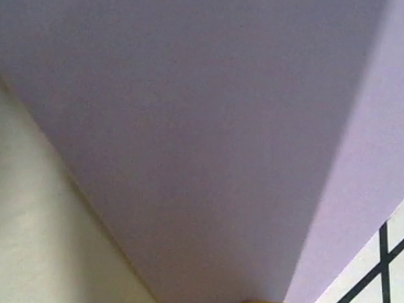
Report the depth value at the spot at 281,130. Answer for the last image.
0.083m
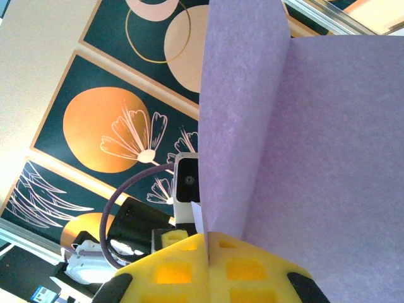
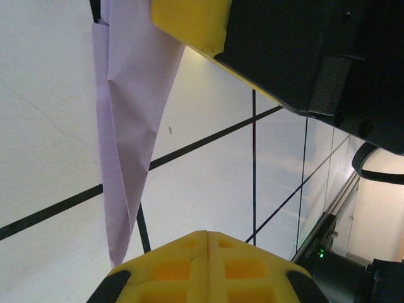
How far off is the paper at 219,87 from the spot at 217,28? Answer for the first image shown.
0.009m
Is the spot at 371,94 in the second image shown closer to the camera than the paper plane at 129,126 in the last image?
no
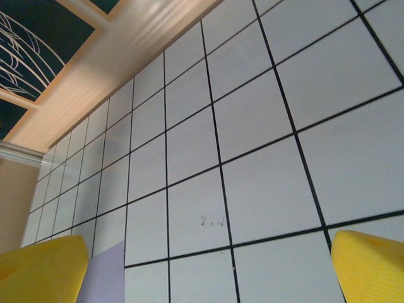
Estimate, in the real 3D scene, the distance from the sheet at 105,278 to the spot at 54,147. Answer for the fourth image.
0.541m
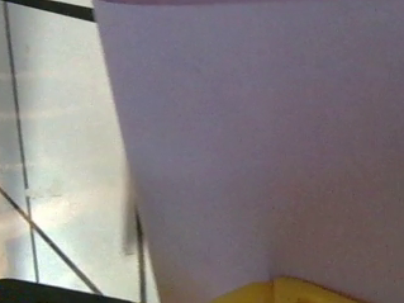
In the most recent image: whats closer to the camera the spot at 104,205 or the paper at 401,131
the paper at 401,131
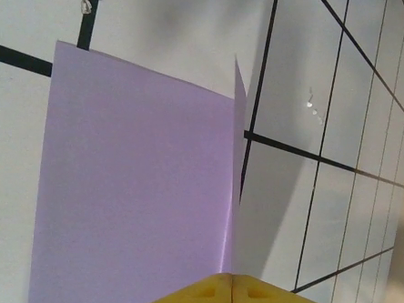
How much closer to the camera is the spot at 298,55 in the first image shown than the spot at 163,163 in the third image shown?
0.039m
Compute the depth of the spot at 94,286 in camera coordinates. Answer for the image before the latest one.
0.193m
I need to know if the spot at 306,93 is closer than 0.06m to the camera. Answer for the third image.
no
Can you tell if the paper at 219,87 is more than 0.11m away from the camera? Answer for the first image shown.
no
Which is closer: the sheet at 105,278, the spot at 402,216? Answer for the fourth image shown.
the spot at 402,216
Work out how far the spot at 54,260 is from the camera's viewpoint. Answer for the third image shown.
0.091m
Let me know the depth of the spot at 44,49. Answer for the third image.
0.076m
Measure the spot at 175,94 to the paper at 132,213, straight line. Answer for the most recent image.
0.048m
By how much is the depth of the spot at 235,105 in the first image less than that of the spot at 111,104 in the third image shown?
0.020m
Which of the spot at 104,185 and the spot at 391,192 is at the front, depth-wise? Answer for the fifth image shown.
the spot at 391,192
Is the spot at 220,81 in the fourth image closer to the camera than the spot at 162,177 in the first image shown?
no
